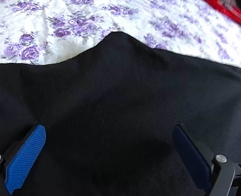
What is the distance between the camera and the spot at pixel (157,73) in mm? Tell me briefly.

About 142 mm from the camera.

Report the depth difference of the purple-flowered bed sheet at (59,18) with respect to the spot at pixel (21,120). (Unit: mm) Tell me briefly.

Roughly 99 mm.

Give the depth of the spot at pixel (198,90) relative to the camera. (Unit: mm) Tell me briefly.

The camera is 148 mm from the spot at pixel (198,90).

what is distance between the spot at pixel (198,90) and the purple-flowered bed sheet at (59,18)
(Unit: mm) Tell me briefly.

I get 201 mm.

